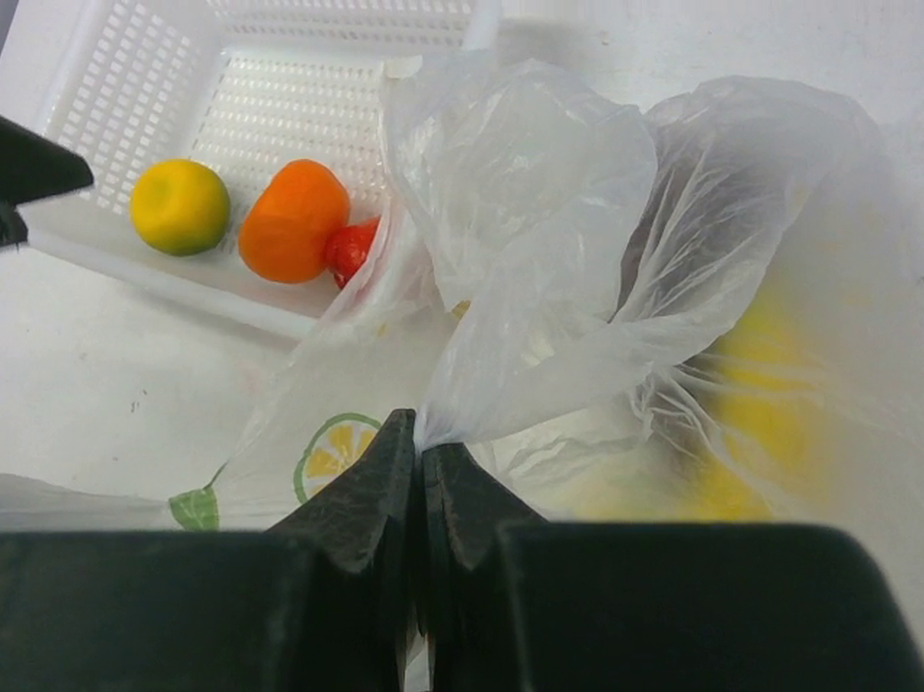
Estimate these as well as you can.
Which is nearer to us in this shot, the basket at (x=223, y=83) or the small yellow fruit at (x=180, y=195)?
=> the small yellow fruit
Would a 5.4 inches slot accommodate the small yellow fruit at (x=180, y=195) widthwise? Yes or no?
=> yes
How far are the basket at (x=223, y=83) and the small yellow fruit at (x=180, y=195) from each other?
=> 15.0 centimetres
